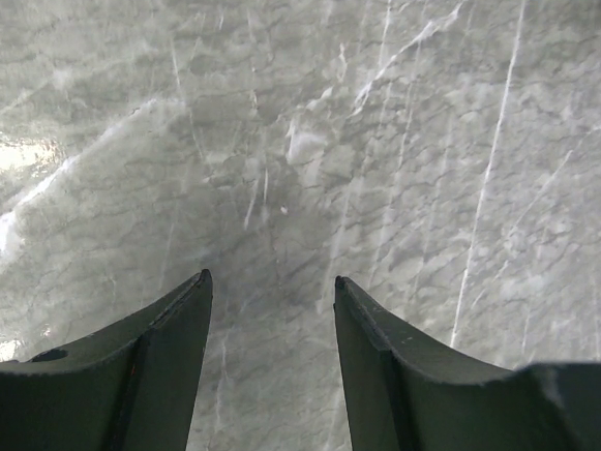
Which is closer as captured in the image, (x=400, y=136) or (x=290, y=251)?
(x=290, y=251)

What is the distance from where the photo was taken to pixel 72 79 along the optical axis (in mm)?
161

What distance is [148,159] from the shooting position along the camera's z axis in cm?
17.6

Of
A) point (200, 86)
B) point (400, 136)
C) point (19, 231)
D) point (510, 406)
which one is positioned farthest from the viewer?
point (400, 136)

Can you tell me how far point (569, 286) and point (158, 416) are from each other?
0.34 meters

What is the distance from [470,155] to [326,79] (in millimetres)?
114

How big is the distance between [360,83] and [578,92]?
20.4 centimetres

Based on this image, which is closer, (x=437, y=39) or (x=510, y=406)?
(x=510, y=406)

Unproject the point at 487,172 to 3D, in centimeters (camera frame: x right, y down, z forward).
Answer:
(12.5, -3.6, 27.4)

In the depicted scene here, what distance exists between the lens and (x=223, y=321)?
196mm

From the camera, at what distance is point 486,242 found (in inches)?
10.96

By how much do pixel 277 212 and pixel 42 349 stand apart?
0.12m

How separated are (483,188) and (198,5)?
0.20 metres

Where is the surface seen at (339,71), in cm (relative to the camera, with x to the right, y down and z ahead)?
(2.1, -8.2, 21.8)

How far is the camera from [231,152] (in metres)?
0.19

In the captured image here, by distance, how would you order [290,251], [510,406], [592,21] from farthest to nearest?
1. [592,21]
2. [290,251]
3. [510,406]

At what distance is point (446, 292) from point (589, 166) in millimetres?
175

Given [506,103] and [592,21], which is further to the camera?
[592,21]

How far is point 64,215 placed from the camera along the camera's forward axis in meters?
0.16

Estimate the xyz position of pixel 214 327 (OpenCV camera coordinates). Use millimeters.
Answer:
(-42, 49, 194)

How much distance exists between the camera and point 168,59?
0.18 metres

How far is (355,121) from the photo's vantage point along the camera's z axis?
0.22m

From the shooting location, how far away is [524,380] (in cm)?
3.7
